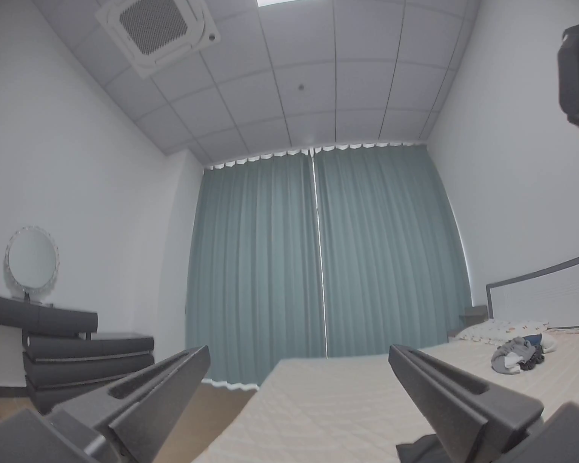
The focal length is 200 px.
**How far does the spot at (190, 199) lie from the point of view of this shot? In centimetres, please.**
Approximately 254.7 centimetres.

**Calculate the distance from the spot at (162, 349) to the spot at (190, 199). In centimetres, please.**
Close to 189.6 centimetres.

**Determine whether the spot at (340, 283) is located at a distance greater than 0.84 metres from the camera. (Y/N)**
Y.

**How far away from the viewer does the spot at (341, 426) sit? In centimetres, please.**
Maybe 43.4 centimetres.

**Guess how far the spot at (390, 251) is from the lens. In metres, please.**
Close to 1.955 metres.

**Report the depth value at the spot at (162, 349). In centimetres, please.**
Close to 160.8 centimetres.

